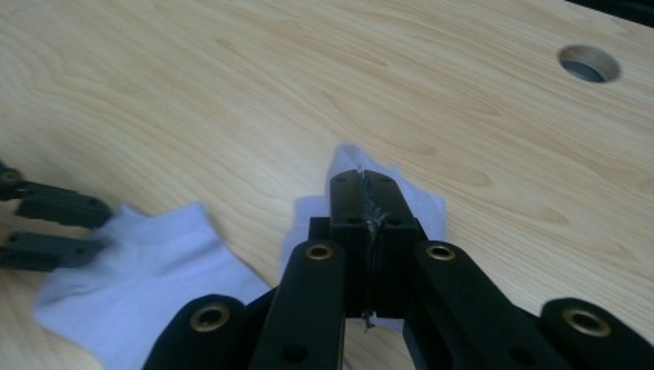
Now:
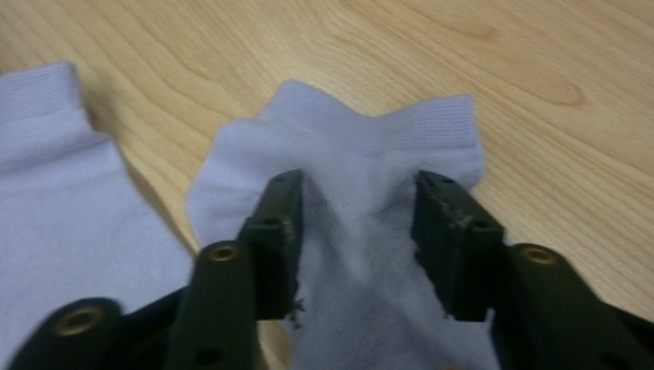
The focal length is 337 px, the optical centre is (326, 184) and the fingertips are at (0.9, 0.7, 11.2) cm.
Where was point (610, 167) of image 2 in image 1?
[511, 217]
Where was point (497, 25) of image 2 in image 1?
[434, 145]
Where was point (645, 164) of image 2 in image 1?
[530, 213]
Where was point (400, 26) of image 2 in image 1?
[380, 152]
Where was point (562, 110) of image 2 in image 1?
[479, 188]
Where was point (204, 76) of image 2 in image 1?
[272, 196]
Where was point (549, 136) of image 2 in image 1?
[475, 204]
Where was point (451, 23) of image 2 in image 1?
[408, 147]
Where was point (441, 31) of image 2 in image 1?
[404, 152]
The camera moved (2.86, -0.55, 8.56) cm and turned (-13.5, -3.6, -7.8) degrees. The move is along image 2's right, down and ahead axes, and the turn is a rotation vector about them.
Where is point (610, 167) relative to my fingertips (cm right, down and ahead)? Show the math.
In image 1: (511, 217)
Lens distortion: small
Corrected for the turn = (511, 217) rotated by (13.5, 3.6, 7.8) degrees = (538, 164)
Disparity in x = 538 - 610 = -72 px
Pixels from centre = 538 - 326 = 212 px
Depth = (focal length * move right - pixels from centre * move ahead) / disparity = (337 * 2.86 - 212 * 8.56) / (-72) = (963.82 - 1814.72) / (-72) = -850.9 / (-72) = 11.8 cm
Right of the camera ~ 10.1 cm
Down from the camera ~ -0.6 cm
From the fingertips = (right, down, depth) - fingertips = (10.1, -0.6, 11.8) - (0.9, 0.7, 11.2) = (9.2, -1.3, 0.6) cm
Between the fingers? no
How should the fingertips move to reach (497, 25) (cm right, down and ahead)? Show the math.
In image 1: (434, 145)
Lens distortion: small
Corrected for the turn = (434, 145) rotated by (13.5, 3.6, 7.8) degrees = (475, 77)
Disparity in y = 77 - 25 = 52 px
Pixels from centre = 77 - 184 = -107 px
Depth = (focal length * move down - pixels from centre * move ahead) / disparity = (337 * (-0.55) - (-107) * 8.56) / 52 = (-185.35 - (-915.92)) / 52 = 730.57 / 52 = 14.0 cm
Right of the camera ~ 7.1 cm
Down from the camera ~ -6.8 cm
From the fingertips = (right, down, depth) - fingertips = (7.1, -6.8, 14.0) - (0.9, 0.7, 11.2) = (6.2, -7.5, 2.8) cm
Between the fingers? no
